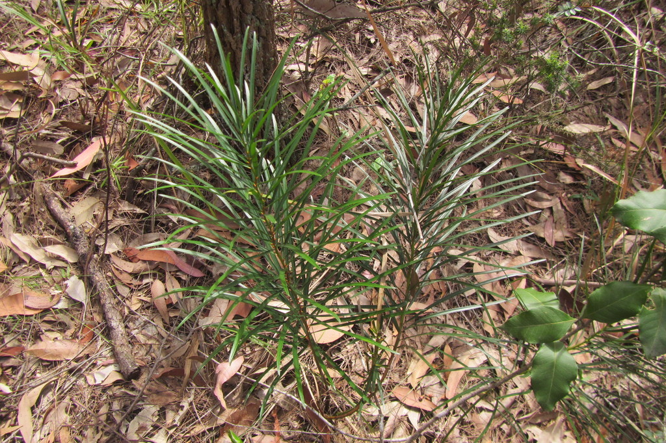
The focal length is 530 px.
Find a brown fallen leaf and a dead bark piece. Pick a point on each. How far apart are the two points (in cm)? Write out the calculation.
Brown fallen leaf: pixel (162, 258), depth ≈ 78.9 cm
Dead bark piece: pixel (97, 285), depth ≈ 76.4 cm
Offset across the image ≈ 9.3 cm
Depth offset = 78.9 − 76.4 = 2.5 cm
Total distance = √(offset across the image² + depth offset²) = √(9.3² + 2.5²) = 9.6 cm
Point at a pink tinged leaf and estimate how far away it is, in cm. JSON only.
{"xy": [81, 159], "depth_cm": 82.4}
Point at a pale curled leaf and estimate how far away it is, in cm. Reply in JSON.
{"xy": [56, 350], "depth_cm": 73.7}
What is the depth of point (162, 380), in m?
0.726
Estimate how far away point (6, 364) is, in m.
0.728
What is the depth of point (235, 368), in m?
0.726
